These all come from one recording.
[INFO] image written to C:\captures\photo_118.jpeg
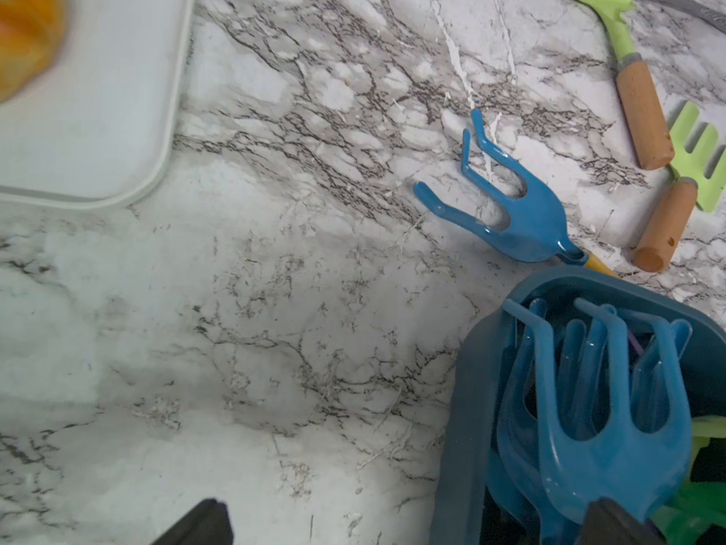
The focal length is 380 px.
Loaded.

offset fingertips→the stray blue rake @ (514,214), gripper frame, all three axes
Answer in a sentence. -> That's 7.3 centimeters to the right, 2.6 centimeters up and 17.6 centimeters forward.
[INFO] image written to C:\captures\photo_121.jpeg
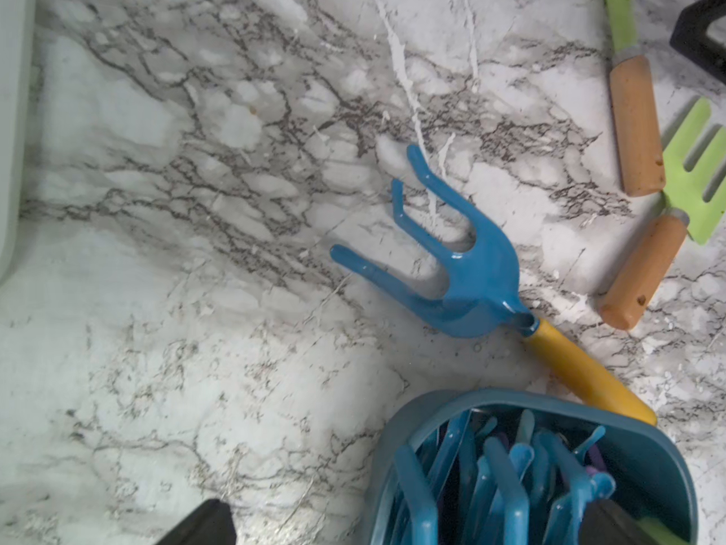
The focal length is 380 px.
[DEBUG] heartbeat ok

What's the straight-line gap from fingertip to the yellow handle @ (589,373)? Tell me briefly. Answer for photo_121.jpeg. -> Looks like 16.5 centimeters.
